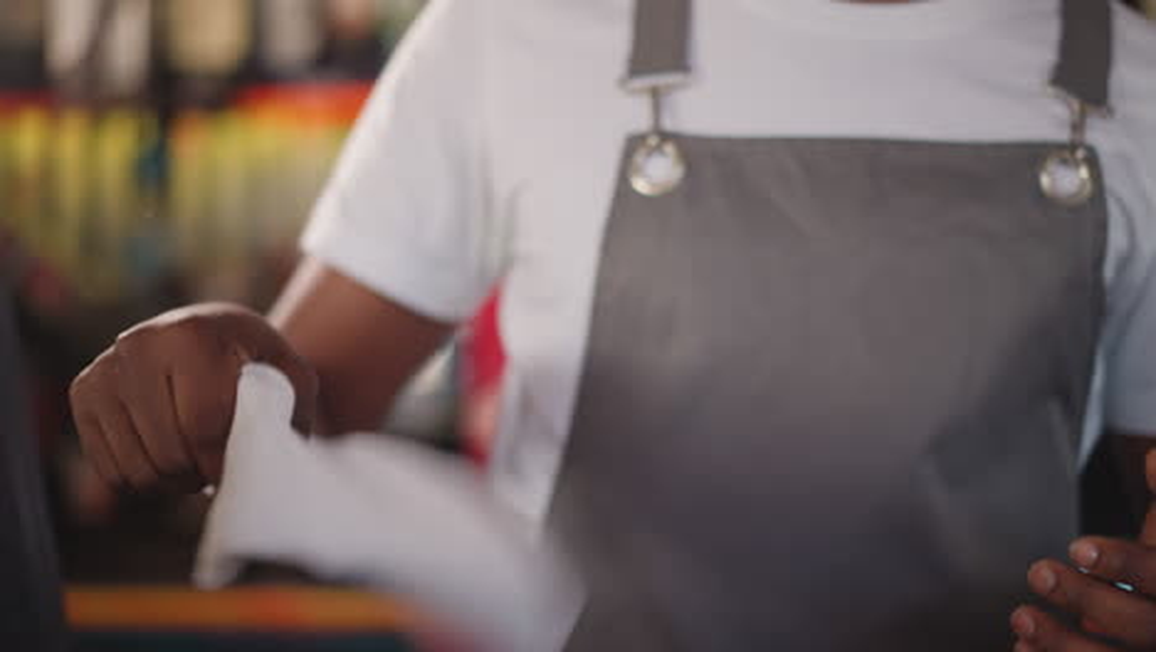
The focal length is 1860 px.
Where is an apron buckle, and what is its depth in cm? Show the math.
Position in the image: (1070, 159)
Endpoints: (1063, 203), (1080, 100)
Apparent span = √((1080 − 1063)² + (203 − 100)²) = 104 px
Real span ≈ 6.3 cm
Distance = focal length × real span / apparent span = 1860 × 6.3 / 104 = 112.7 cm
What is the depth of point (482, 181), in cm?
114.9
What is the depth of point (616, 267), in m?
1.114
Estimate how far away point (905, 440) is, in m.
1.106
